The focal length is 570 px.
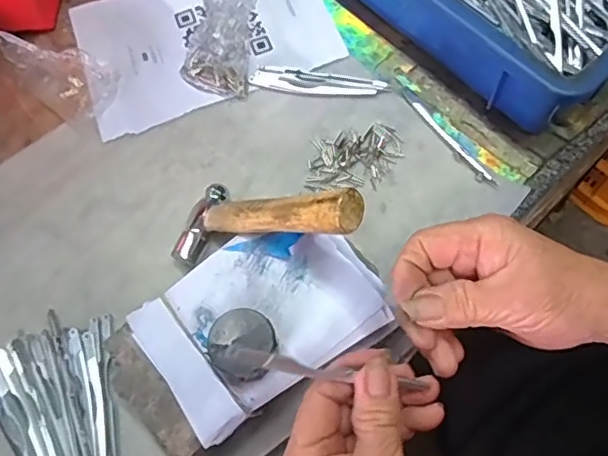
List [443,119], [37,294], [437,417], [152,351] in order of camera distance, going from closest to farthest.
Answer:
[437,417] < [152,351] < [37,294] < [443,119]

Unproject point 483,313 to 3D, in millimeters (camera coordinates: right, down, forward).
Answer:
(86, 41, 273)

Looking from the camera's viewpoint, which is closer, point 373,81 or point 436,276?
point 436,276

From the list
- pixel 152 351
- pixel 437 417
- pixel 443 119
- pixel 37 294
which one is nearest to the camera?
pixel 437 417

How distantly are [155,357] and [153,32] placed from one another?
0.285 metres

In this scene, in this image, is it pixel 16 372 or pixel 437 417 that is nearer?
pixel 437 417

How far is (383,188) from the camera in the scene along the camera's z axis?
0.425 metres

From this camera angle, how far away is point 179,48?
478mm

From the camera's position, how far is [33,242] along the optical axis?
1.357 feet

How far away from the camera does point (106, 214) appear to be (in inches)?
16.60

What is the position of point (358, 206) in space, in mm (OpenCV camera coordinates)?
(29, -11, 300)

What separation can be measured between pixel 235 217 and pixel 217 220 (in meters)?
0.021

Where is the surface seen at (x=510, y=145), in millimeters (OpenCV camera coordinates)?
(156, -62, 433)

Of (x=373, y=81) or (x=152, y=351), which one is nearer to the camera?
(x=152, y=351)

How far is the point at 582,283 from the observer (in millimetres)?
268

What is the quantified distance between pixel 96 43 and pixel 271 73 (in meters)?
0.152

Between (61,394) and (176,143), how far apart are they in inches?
7.75

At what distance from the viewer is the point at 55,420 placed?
13.86 inches

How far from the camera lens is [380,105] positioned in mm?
451

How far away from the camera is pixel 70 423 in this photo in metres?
0.353

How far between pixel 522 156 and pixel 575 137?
0.041 m

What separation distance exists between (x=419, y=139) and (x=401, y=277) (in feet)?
0.588

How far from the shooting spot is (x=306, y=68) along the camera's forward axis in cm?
46.7
